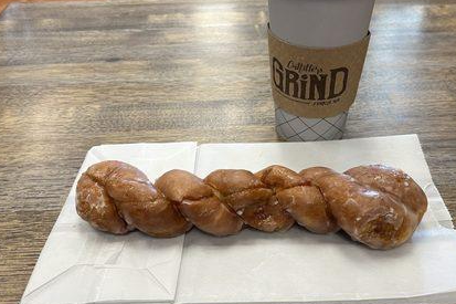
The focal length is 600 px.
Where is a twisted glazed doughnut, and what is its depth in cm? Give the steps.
Pixel: (255, 200)
Edge pixels: (76, 197), (424, 207)
Size in pixels = sqrt((424 - 76)**2 + (207 - 197)**2) = 348 px
Actual size ~ 24.8 cm
Depth = focal length * actual size / size in pixels = 600 * 24.8 / 348 = 42.8 cm
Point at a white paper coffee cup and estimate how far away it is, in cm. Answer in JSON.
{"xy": [320, 8], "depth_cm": 43.9}
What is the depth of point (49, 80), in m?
0.629
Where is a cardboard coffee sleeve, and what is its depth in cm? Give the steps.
Pixel: (315, 76)
Edge pixels: (271, 79), (360, 74)
Size in pixels = sqrt((360 - 271)**2 + (79 - 74)**2) = 89 px
Actual size ~ 7.2 cm
Depth = focal length * actual size / size in pixels = 600 * 7.2 / 89 = 48.5 cm
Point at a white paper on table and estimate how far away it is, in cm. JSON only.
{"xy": [252, 251], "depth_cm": 42.1}
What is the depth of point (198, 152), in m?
0.512
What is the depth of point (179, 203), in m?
0.421
